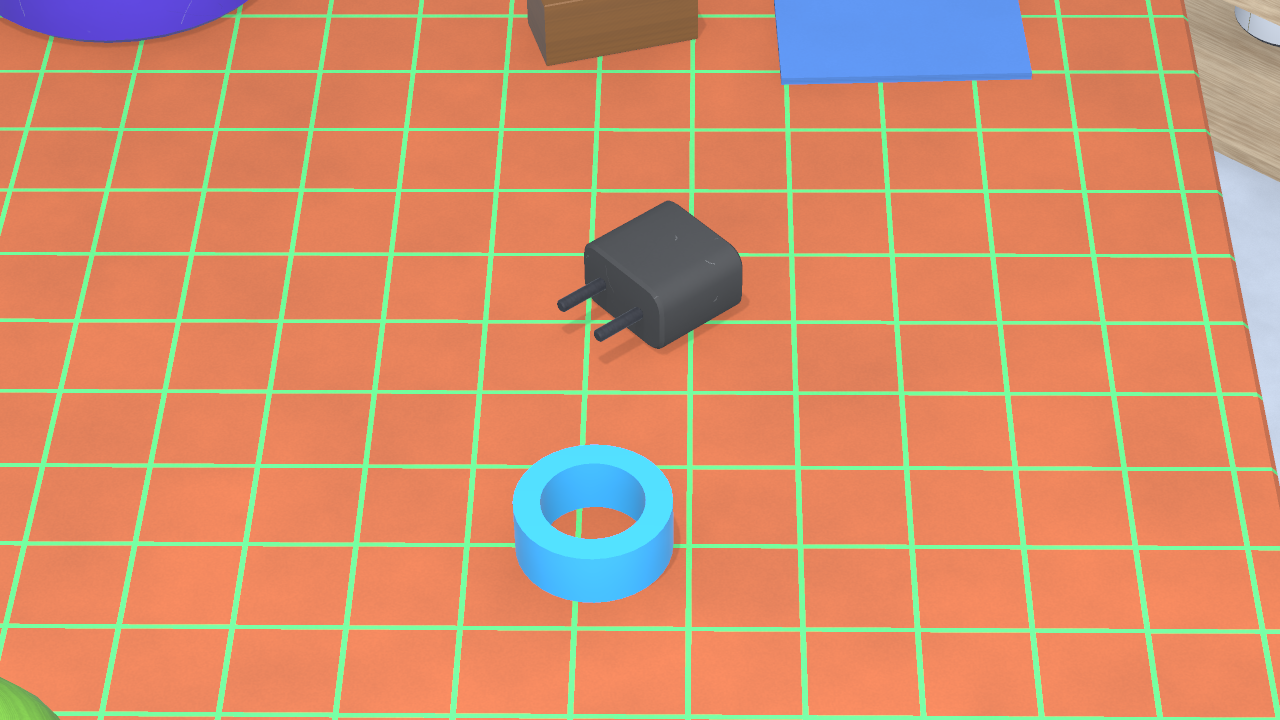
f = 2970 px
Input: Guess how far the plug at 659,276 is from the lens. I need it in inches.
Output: ~37.9 inches.
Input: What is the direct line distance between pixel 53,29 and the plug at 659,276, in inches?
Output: ~10.9 inches.
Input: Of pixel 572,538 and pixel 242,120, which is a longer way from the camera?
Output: Pixel 242,120.
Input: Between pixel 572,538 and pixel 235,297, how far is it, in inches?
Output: ~6.9 inches.
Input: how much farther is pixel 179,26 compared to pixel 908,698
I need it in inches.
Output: ~9.3 inches.
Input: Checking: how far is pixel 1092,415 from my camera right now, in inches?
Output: ~37.4 inches.
